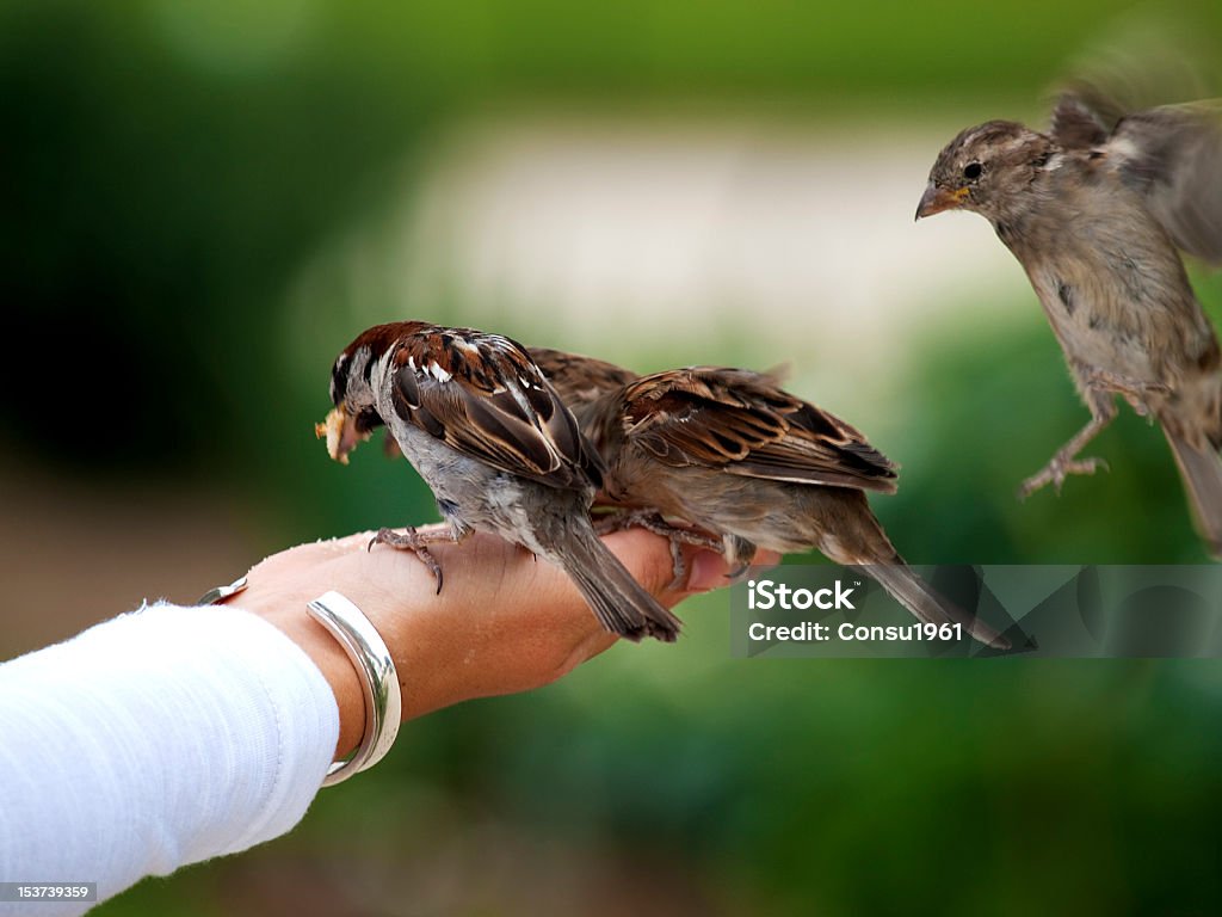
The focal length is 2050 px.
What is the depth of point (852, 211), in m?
0.849
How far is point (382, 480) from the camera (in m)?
0.831
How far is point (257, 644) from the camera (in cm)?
53.8
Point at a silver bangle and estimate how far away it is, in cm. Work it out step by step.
Pixel: (371, 682)
Edge pixels: (347, 599), (374, 763)
Span in pixels = √((374 - 347)² + (763 - 599)²) = 166 px
True span ≈ 4.6 cm
Depth = focal length · true span / span in pixels = 2050 · 4.6 / 166 = 56.8 cm
